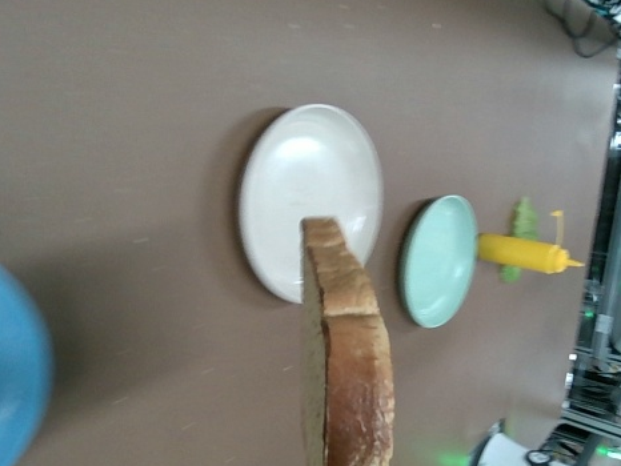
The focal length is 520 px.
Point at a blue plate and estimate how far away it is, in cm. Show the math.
Location: (440, 250)
Endpoints: (439, 199), (439, 325)
Span in the image = 325 - 199 = 126 px
Real span ≈ 19.7 cm
Depth = focal length * real span / span in the image = 520 * 19.7 / 126 = 81.3 cm
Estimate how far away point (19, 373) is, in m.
0.337
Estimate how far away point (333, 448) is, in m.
0.128
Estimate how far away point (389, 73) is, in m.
0.617
